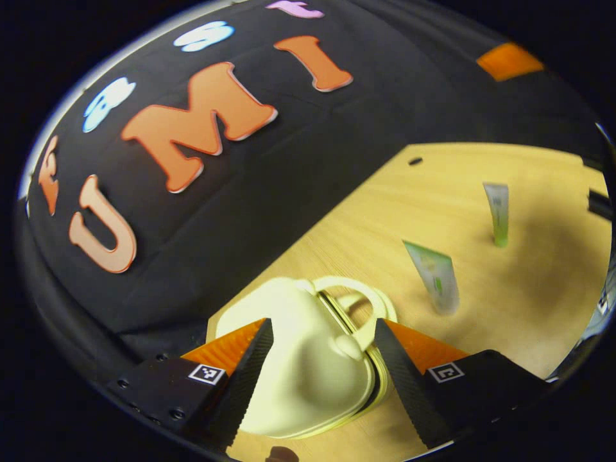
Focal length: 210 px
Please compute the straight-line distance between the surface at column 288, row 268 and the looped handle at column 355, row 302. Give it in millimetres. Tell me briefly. Straight line: 306 mm.
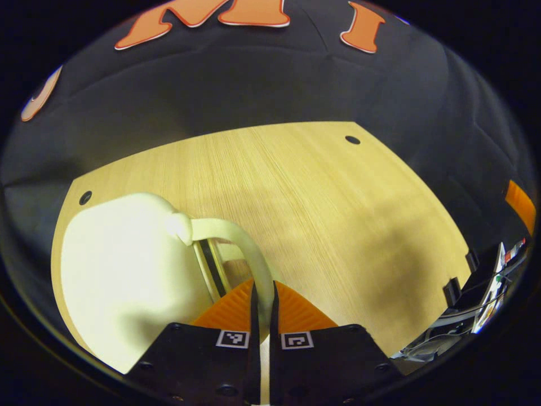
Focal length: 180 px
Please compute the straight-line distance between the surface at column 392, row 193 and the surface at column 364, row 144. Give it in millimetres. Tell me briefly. Straight line: 245 mm.
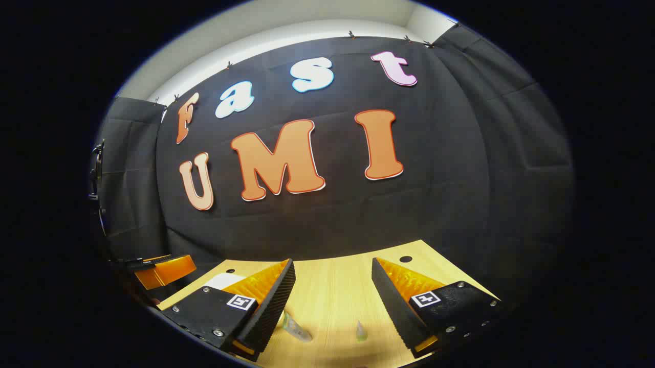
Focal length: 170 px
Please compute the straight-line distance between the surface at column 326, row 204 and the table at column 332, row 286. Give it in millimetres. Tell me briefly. Straight line: 349 mm.
